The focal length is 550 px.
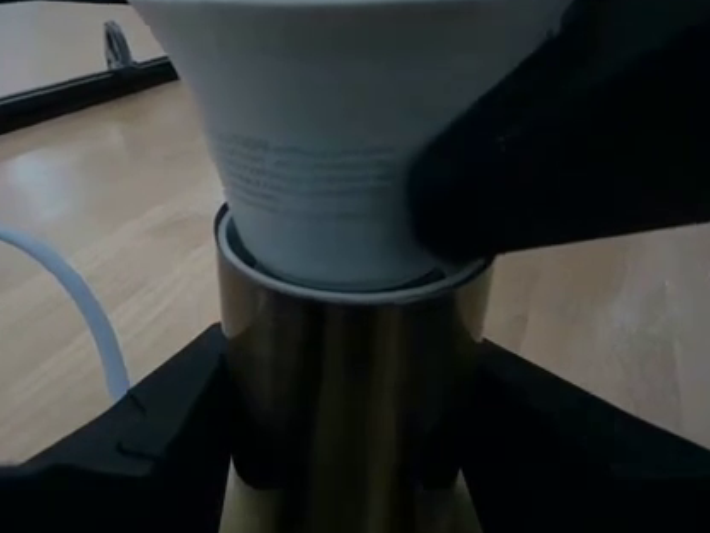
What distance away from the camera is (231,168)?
7.0 cm

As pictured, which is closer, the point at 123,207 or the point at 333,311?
the point at 333,311

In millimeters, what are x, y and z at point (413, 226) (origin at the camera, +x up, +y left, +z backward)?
(5, -7, -70)

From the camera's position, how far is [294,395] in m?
0.078

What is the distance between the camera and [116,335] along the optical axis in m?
0.166

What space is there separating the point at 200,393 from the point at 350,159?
0.038 metres

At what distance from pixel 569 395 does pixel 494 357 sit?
0.051 ft

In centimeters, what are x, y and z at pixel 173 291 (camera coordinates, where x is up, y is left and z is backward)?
(-0.9, 6.3, -18.7)

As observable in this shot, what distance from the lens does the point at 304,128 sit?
61 millimetres

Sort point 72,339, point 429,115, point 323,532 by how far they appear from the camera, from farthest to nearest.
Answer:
point 72,339 → point 323,532 → point 429,115

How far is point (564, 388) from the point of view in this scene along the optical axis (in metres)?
0.082

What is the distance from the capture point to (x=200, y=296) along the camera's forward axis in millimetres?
186

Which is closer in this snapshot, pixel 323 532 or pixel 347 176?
pixel 347 176

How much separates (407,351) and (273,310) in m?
0.018

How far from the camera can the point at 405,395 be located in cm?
7.8

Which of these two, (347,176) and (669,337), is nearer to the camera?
(347,176)

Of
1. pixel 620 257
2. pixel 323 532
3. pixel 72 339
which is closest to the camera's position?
pixel 323 532

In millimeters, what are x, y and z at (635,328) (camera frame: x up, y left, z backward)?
(-20, -89, -187)

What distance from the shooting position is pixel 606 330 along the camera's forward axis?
18.5 centimetres

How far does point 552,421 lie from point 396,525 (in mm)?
34

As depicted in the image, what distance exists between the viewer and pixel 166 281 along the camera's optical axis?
0.629 ft

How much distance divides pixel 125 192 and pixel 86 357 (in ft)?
0.394
